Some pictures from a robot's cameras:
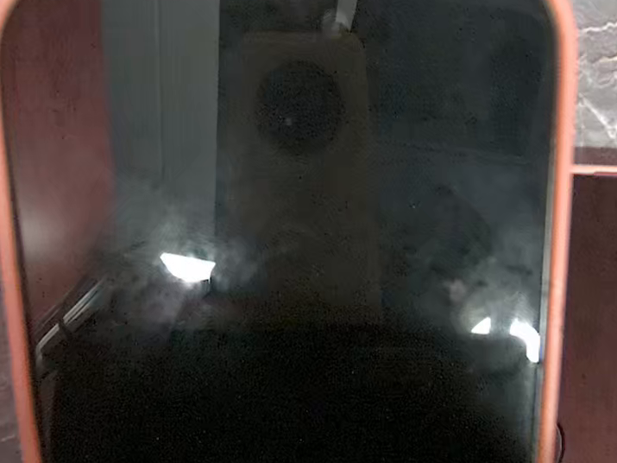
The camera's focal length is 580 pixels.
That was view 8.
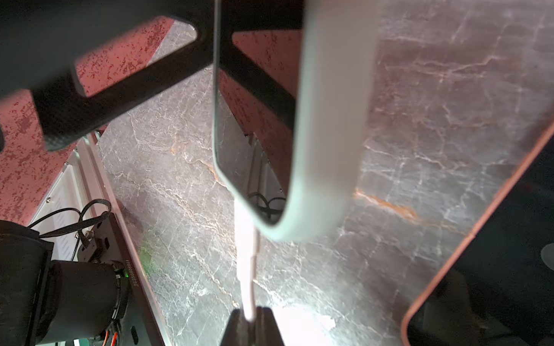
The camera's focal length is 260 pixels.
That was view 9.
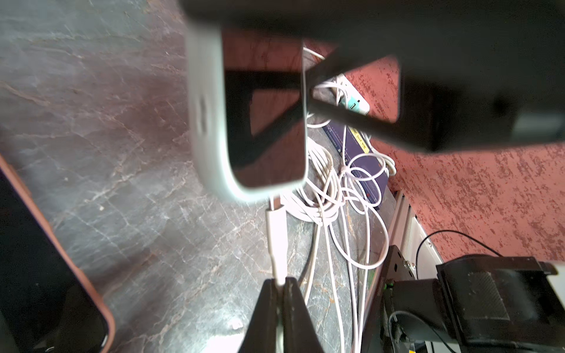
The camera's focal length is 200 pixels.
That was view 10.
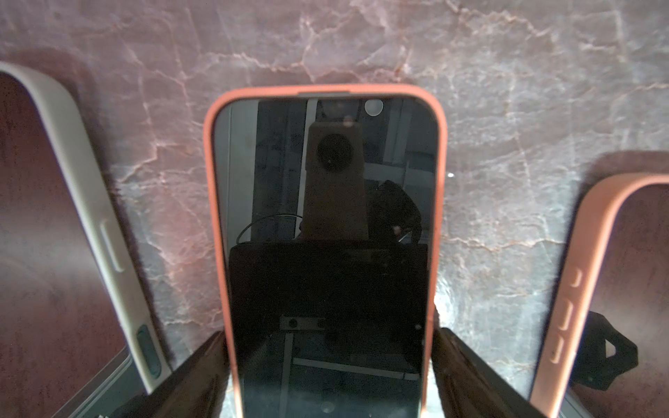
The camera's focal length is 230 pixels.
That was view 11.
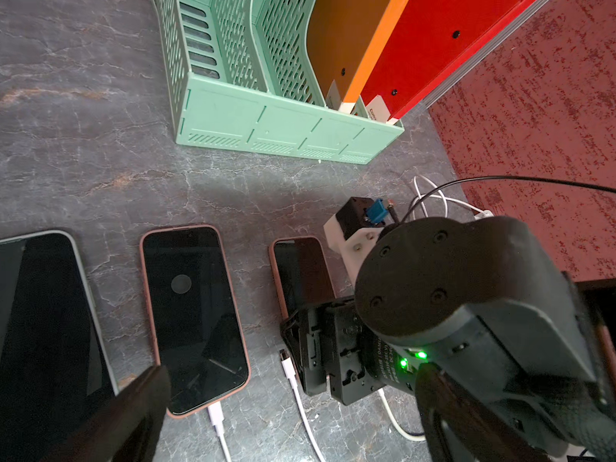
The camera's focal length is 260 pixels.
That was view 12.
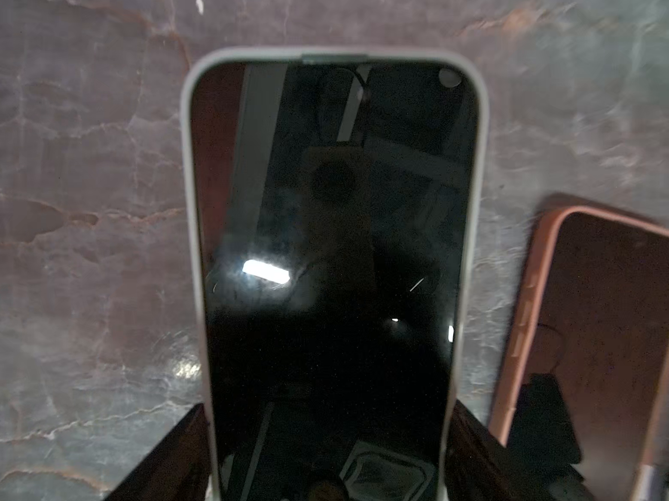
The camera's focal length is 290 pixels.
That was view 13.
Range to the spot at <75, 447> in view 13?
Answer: Approx. 0.120 m.
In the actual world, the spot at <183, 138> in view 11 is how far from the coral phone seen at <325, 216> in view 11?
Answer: Approx. 0.056 m.
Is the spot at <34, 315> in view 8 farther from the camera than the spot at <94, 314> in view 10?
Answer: No.
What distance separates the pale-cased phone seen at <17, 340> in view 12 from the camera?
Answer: Approx. 0.162 m.
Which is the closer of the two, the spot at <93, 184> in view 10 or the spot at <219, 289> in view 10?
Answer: The spot at <93, 184> in view 10.
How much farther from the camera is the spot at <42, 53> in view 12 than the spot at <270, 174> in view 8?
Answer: 0.171 m.
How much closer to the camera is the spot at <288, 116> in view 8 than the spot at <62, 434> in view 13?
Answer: 0.045 m.
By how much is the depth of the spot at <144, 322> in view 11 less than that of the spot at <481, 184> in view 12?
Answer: 0.620 m.
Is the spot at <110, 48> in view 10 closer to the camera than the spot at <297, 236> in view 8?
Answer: No.
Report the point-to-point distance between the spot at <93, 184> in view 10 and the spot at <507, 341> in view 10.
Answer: Approx. 0.330 m.
